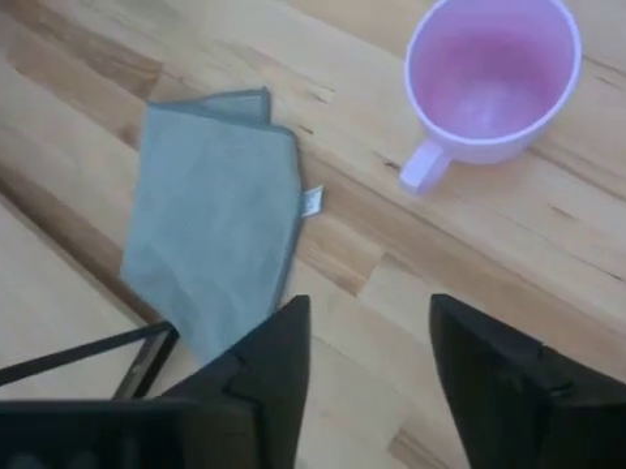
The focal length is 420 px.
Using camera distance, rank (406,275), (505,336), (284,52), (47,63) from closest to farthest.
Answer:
1. (505,336)
2. (406,275)
3. (284,52)
4. (47,63)

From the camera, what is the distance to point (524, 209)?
0.289m

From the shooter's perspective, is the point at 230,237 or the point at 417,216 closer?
the point at 417,216

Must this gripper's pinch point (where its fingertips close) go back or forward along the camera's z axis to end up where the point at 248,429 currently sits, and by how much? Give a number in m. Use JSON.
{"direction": "back", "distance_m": 0.054}

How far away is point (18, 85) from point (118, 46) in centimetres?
13.6

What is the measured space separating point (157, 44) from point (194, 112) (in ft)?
0.298

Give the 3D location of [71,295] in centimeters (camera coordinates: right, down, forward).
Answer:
(-20.9, 5.2, 37.2)

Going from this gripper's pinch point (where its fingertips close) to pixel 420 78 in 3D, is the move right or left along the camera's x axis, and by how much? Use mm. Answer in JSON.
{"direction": "right", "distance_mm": 50}

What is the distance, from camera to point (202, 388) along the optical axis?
6.2cm

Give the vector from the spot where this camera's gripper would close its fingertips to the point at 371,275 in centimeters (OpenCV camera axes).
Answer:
(3.0, 1.3, 21.8)

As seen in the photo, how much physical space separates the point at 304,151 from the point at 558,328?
9.01 inches

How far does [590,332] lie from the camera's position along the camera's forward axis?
274mm

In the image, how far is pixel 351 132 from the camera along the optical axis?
1.095 feet

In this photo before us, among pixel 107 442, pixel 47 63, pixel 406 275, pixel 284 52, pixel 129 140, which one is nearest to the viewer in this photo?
pixel 107 442

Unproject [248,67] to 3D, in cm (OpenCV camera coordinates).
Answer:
(-5.5, -14.4, 36.6)

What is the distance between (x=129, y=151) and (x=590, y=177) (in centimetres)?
38.7

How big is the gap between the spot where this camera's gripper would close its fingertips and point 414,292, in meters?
0.217

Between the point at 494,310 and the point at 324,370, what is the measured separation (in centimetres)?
13.9

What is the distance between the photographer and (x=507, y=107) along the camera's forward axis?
0.293 meters

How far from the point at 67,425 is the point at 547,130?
1.053ft

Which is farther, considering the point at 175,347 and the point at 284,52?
the point at 175,347

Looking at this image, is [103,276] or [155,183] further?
[103,276]

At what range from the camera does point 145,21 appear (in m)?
0.404

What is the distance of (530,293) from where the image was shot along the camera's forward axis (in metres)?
0.287

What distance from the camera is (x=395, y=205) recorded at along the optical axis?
32.0 cm

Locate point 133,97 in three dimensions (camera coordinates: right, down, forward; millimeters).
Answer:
(-170, -131, 409)

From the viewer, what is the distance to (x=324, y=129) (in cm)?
34.2
